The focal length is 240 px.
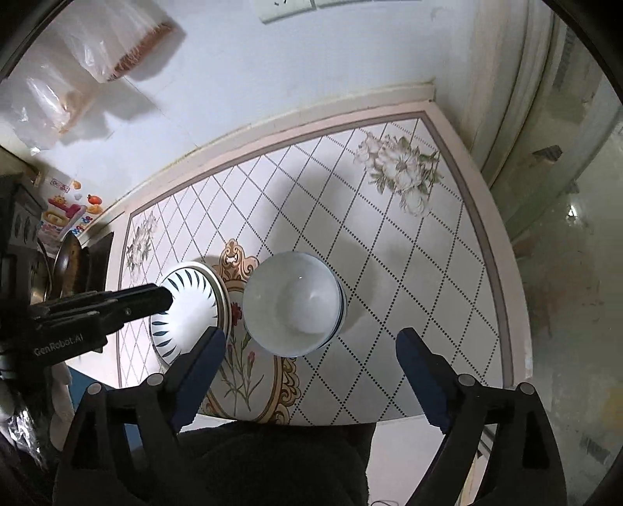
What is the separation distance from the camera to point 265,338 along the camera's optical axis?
276 mm

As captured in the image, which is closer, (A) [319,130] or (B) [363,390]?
(B) [363,390]

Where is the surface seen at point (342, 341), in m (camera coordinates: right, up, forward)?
(0.043, -0.111, 0.324)

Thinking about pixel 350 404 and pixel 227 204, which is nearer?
pixel 350 404

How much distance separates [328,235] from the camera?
0.375m

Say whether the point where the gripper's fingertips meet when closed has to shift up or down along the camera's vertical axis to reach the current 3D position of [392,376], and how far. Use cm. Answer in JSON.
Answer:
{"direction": "down", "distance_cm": 11.9}

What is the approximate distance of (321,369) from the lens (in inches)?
12.64

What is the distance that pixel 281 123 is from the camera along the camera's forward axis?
0.452 metres

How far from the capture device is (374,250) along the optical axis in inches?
13.67

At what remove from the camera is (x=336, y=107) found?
423 millimetres

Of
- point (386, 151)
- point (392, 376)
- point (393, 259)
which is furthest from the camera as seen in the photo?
point (386, 151)

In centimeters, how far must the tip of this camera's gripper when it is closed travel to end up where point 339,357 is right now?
21.6

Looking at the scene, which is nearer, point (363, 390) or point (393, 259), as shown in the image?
point (363, 390)

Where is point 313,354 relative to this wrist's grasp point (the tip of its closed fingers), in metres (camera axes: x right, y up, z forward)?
(0.001, -0.095, 0.202)

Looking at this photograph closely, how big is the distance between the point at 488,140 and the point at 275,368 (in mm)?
581

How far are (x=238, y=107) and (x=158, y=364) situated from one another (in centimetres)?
56.7

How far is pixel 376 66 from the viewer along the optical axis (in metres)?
0.330

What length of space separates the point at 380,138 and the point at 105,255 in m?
0.883

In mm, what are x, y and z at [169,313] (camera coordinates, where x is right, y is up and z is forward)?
(-275, -97, 401)

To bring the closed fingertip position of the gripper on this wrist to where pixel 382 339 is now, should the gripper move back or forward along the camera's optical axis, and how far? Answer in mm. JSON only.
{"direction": "forward", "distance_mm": 179}

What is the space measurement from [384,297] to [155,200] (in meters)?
0.634

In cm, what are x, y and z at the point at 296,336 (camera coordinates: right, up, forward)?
(-2.0, -9.7, 30.7)

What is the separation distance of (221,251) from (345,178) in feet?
0.861

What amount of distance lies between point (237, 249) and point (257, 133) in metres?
0.268

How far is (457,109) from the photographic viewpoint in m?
0.370

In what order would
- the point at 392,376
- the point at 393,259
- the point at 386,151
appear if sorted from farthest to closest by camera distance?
1. the point at 386,151
2. the point at 393,259
3. the point at 392,376

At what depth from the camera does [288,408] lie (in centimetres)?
31.6
